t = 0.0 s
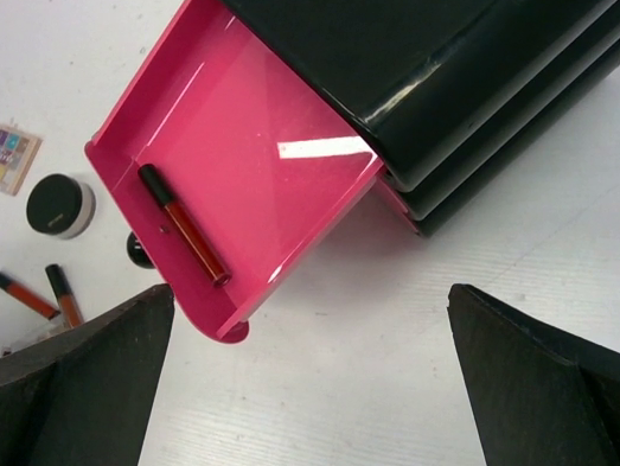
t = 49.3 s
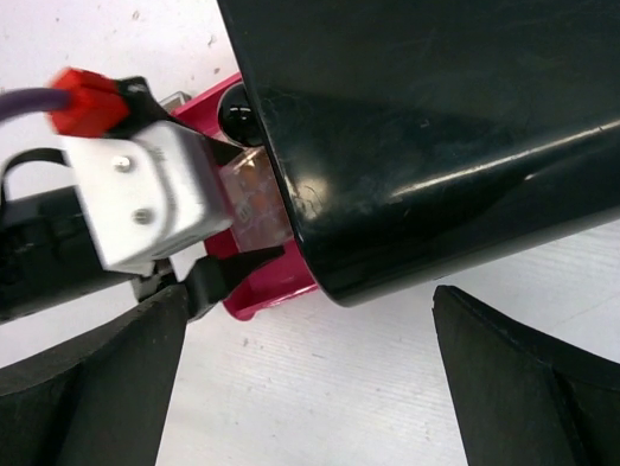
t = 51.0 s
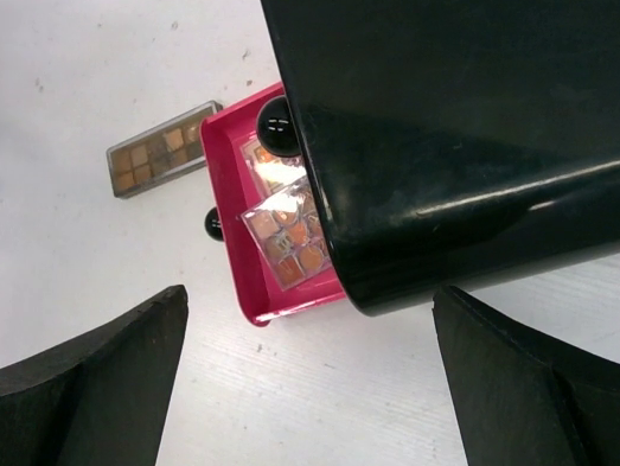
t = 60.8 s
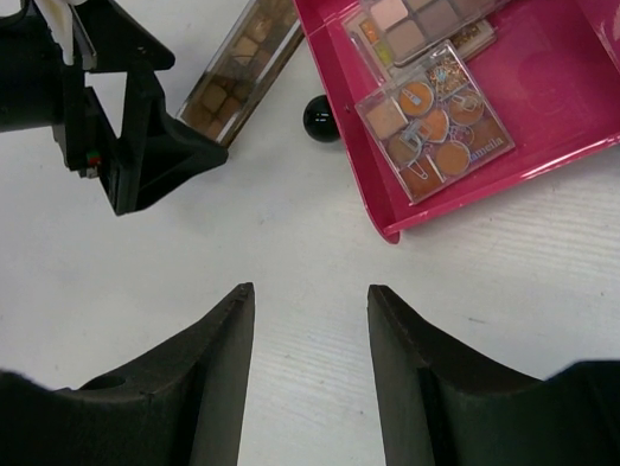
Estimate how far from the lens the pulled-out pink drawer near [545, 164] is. 21.9 centimeters.
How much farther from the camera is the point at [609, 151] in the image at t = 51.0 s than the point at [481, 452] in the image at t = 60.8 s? 9.8 centimeters.
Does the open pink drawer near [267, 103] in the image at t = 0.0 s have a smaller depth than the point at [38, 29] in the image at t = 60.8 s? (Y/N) N.
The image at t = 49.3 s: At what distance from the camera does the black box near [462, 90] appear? 15.6 centimeters.
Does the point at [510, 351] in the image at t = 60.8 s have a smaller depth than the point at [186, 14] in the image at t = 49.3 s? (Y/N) Y.
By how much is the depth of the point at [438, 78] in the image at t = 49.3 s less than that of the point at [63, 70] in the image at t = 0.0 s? 37.5 centimeters.
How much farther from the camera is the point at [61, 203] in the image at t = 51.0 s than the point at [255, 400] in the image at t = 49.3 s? 10.4 centimeters.
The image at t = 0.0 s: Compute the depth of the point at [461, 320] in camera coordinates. 13.7 centimeters.
